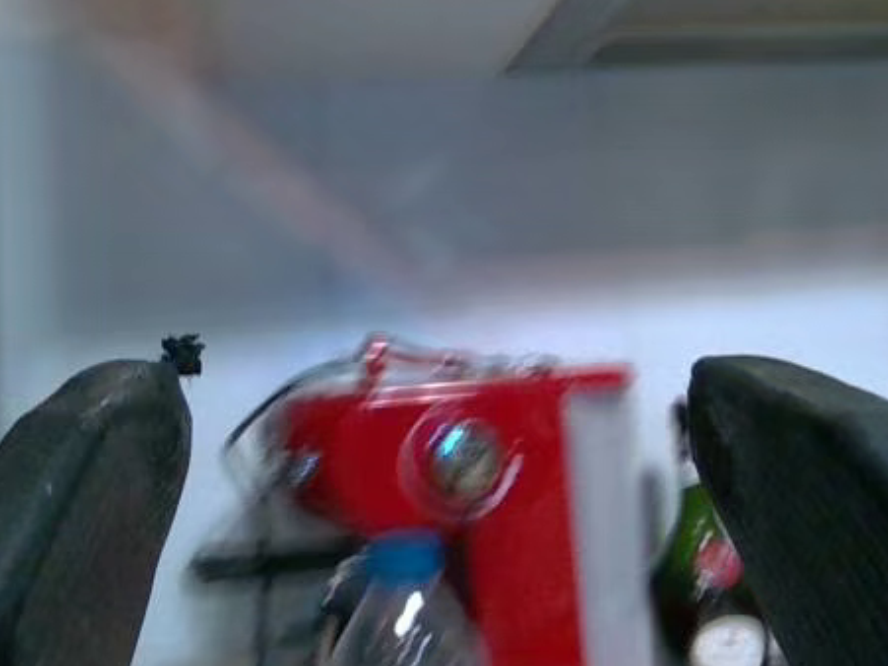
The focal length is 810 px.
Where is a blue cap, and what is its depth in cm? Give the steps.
Pixel: (408, 556)
Edges: (365, 558), (442, 558)
Apparent size = 442 - 365 = 77 px
Real size ≈ 3.2 cm
Distance from the camera = focal length · real size / apparent size = 810 · 3.2 / 77 = 33.7 cm
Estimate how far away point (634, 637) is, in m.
0.50
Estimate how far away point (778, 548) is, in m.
0.08
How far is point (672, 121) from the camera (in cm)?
80.0
